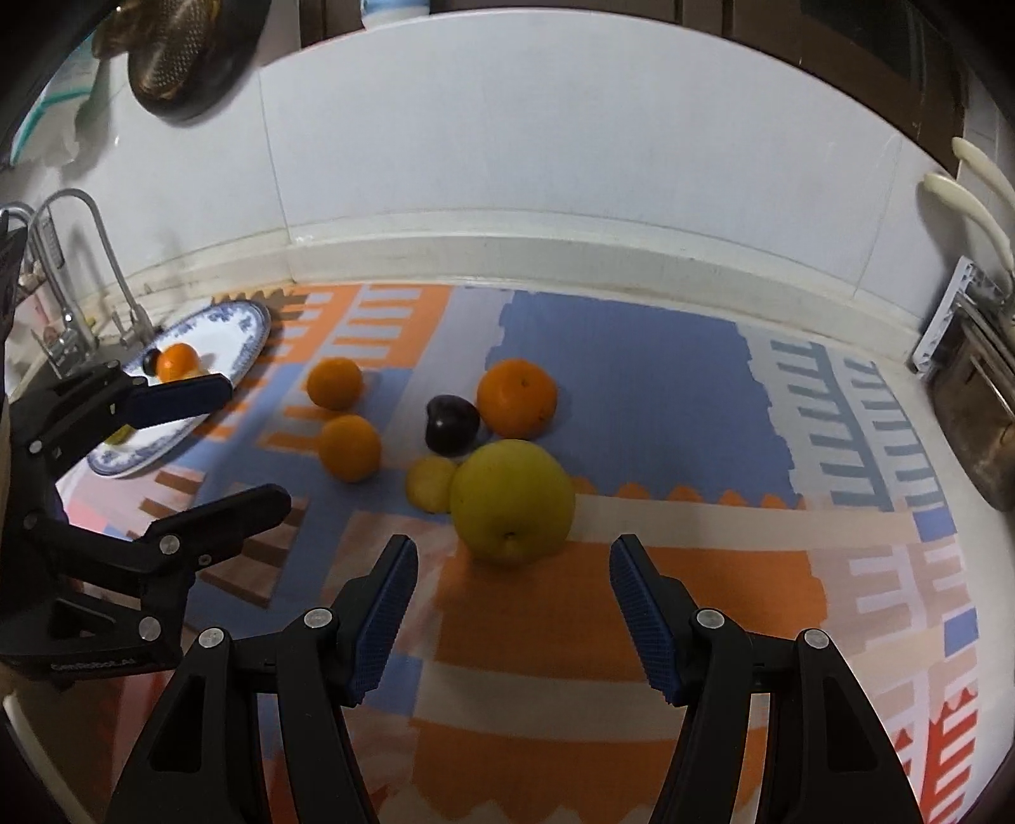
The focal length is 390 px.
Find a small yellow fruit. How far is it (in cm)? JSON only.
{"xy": [428, 485], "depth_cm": 16.2}
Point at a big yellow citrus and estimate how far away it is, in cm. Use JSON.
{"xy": [512, 502], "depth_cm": 13.4}
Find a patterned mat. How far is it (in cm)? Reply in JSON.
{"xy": [634, 393], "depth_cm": 22.9}
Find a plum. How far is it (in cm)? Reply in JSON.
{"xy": [450, 423], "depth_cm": 18.4}
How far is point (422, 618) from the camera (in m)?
0.14
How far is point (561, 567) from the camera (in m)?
0.16
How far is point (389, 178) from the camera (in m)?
0.27
